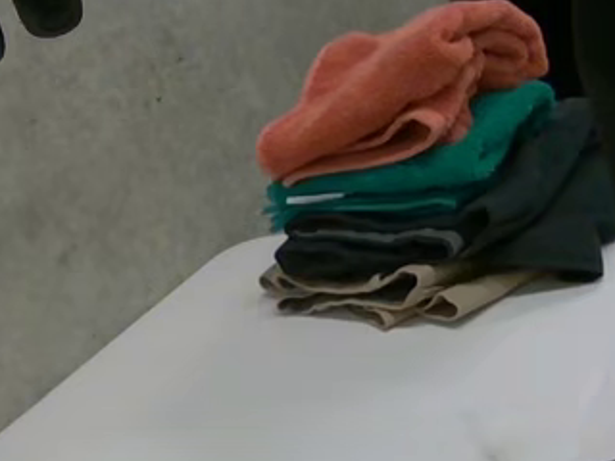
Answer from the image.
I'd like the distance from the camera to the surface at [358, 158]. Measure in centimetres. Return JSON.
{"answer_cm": 57.5}

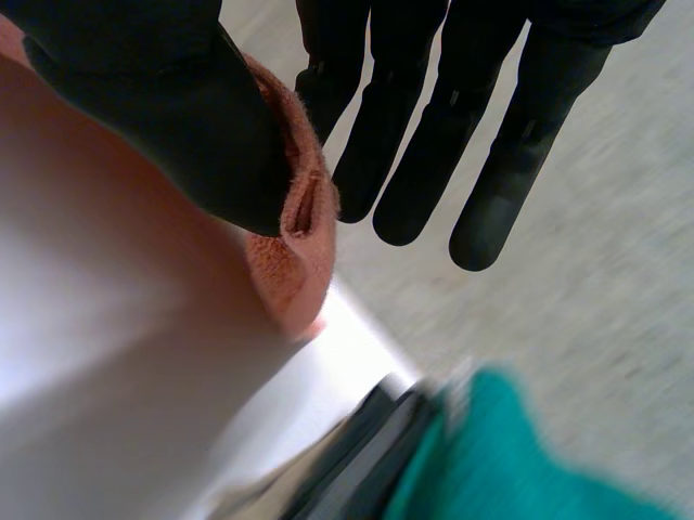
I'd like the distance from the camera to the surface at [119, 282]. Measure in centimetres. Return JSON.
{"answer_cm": 27.0}

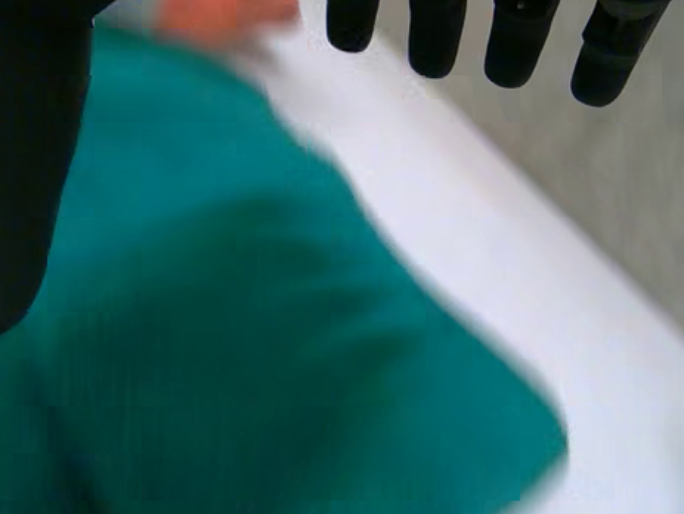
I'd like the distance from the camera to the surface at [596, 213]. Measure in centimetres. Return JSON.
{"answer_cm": 65.7}

